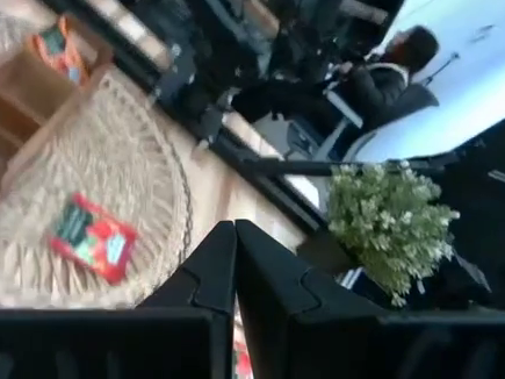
Is the red sachet at (x=92, y=240)'s width bigger than 3 cm? (Y/N)
Y
How far away from the viewer does the red sachet at (x=92, y=240) sit, in centimeters?
34.8
